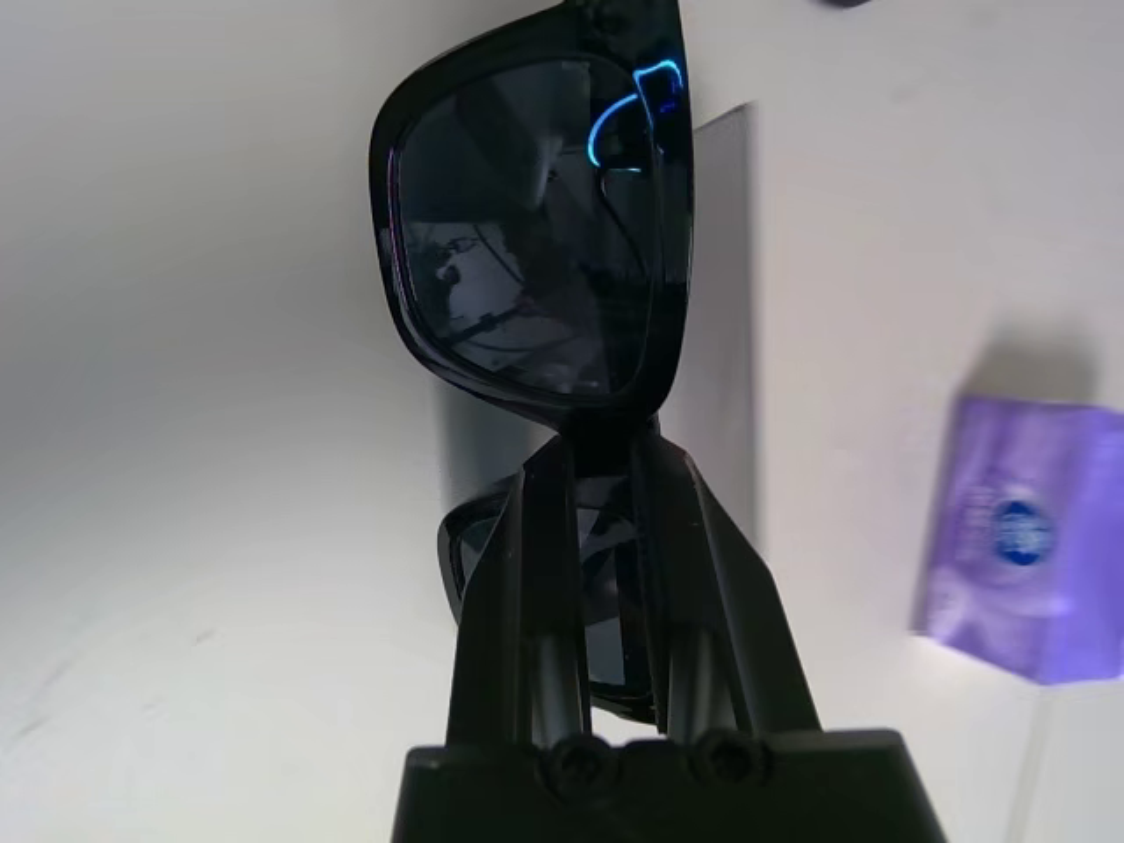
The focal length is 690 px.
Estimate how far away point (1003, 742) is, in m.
0.38
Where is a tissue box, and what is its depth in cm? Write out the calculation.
Pixel: (1024, 580)
Edge pixels: (1017, 673), (1040, 405)
Span in the image = √((1040 − 1017)² + (673 − 405)²) = 269 px
Actual span ≈ 11.5 cm
Distance = focal length × actual span / span in the image = 690 × 11.5 / 269 = 29.5 cm
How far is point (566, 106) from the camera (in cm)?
10.9
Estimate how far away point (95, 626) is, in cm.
18.3
